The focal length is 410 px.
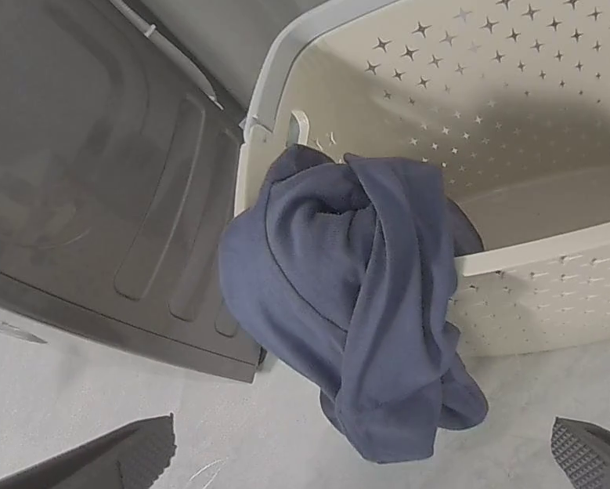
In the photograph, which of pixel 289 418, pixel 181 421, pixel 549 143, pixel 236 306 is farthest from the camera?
pixel 181 421

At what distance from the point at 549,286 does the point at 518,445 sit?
261mm

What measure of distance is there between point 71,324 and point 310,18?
0.377 meters

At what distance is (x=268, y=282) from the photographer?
204 millimetres

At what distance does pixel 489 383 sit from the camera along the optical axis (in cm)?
44.5

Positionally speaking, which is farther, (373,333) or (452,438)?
(452,438)

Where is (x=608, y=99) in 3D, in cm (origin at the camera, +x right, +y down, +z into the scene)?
(33.0, -15.8, 35.4)

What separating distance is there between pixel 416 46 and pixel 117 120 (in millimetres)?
349

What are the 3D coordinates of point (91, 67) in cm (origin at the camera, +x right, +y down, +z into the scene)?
(-25.3, -20.0, 42.5)

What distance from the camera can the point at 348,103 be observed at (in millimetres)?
391

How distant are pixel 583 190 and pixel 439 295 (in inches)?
16.24

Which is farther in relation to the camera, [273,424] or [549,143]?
[273,424]

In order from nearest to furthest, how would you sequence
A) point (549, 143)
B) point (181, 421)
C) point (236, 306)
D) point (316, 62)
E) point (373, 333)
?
point (373, 333), point (236, 306), point (316, 62), point (549, 143), point (181, 421)

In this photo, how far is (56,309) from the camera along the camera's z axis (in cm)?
37.8

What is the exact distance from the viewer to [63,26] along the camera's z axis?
0.394 metres

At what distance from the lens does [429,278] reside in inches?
7.73

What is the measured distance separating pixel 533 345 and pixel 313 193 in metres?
0.328

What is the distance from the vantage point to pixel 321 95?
367 millimetres

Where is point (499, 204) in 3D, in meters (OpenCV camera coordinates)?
(0.269, -0.054, 0.525)

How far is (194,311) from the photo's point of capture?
530 mm

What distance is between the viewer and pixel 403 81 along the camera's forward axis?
0.384 meters

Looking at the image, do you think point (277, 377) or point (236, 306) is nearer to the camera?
point (236, 306)

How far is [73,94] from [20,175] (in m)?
0.113
